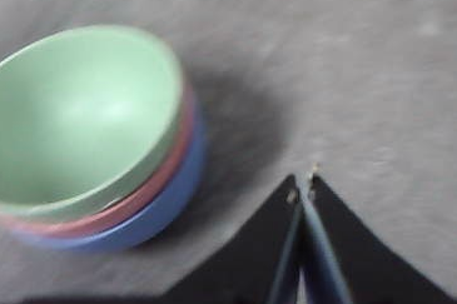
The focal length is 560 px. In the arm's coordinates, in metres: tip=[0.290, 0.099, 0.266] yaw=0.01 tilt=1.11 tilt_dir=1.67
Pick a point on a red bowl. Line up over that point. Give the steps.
Red bowl: at (162, 172)
Where the gripper would land: below the picture
Offset right in the picture ≈ -0.118 m
Offset up in the picture ≈ 0.125 m
Picture right, in the arm's axes = (cos(yaw), sin(yaw)) = (cos(0.01), sin(0.01)) = (1.000, 0.010)
Picture up, in the arm's axes = (-sin(yaw), cos(yaw)) = (-0.010, 1.000)
Move = offset right × picture right + offset up × picture up = -0.118 × (1.000, 0.010) + 0.125 × (-0.010, 1.000) = (-0.119, 0.124) m
Goal = tip + move = (0.290, 0.099) + (-0.119, 0.124) = (0.171, 0.223) m
Distance to move = √((-0.119)² + 0.124²) = 0.172 m
Already lined up (within 0.02 m)? 0.172 ≥ 0.02, so no
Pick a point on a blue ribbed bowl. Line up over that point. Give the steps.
Blue ribbed bowl: at (169, 199)
Where the gripper would land: below the picture
Offset right in the picture ≈ -0.123 m
Offset up in the picture ≈ 0.122 m
Picture right, in the arm's axes = (cos(yaw), sin(yaw)) = (cos(0.01), sin(0.01)) = (1.000, 0.010)
Picture up, in the arm's axes = (-sin(yaw), cos(yaw)) = (-0.010, 1.000)
Move = offset right × picture right + offset up × picture up = -0.123 × (1.000, 0.010) + 0.122 × (-0.010, 1.000) = (-0.124, 0.121) m
Goal = tip + move = (0.290, 0.099) + (-0.124, 0.121) = (0.166, 0.220) m
Distance to move = √((-0.124)² + 0.121²) = 0.173 m
Already lined up (within 0.02 m)? 0.173 ≥ 0.02, so no
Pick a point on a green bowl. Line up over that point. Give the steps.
Green bowl: at (64, 114)
Where the gripper would land: below the picture
Offset right in the picture ≈ -0.218 m
Offset up in the picture ≈ 0.201 m
Picture right, in the arm's axes = (cos(yaw), sin(yaw)) = (cos(0.01), sin(0.01)) = (1.000, 0.010)
Picture up, in the arm's axes = (-sin(yaw), cos(yaw)) = (-0.010, 1.000)
Move = offset right × picture right + offset up × picture up = -0.218 × (1.000, 0.010) + 0.201 × (-0.010, 1.000) = (-0.220, 0.199) m
Goal = tip + move = (0.290, 0.099) + (-0.220, 0.199) = (0.070, 0.298) m
Distance to move = √((-0.220)² + 0.199²) = 0.297 m
Already lined up (within 0.02 m)? 0.297 ≥ 0.02, so no
